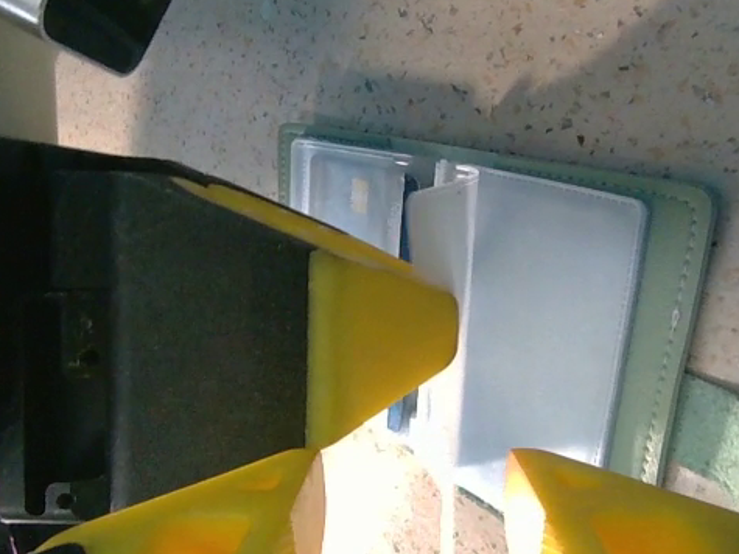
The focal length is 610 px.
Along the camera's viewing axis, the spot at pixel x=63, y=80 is 47 cm out.
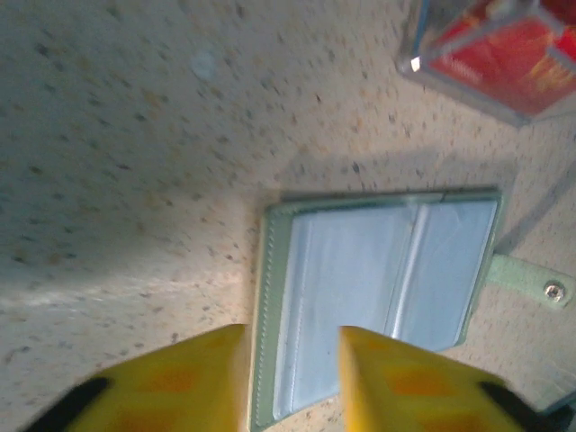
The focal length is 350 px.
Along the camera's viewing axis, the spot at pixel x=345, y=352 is 8 cm out.
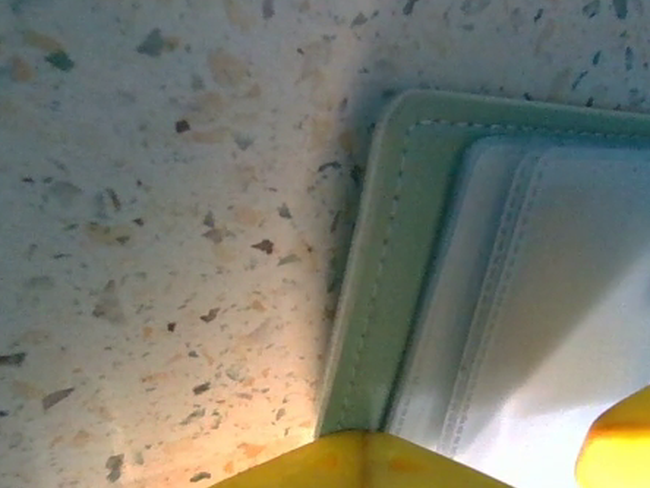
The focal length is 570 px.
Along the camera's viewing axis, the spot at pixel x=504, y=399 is 10 cm out.
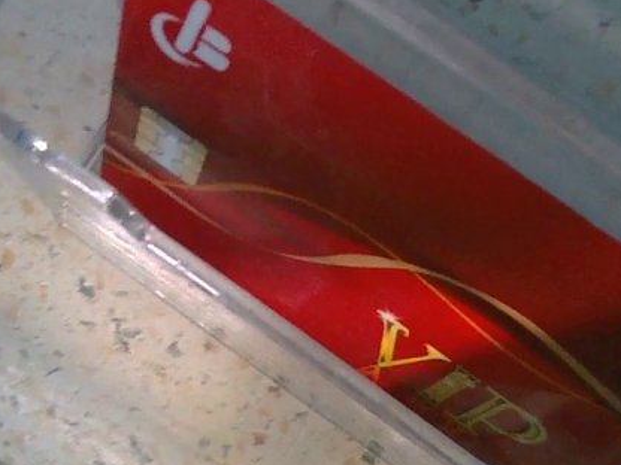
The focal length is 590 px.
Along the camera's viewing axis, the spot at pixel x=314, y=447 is 11 cm out.
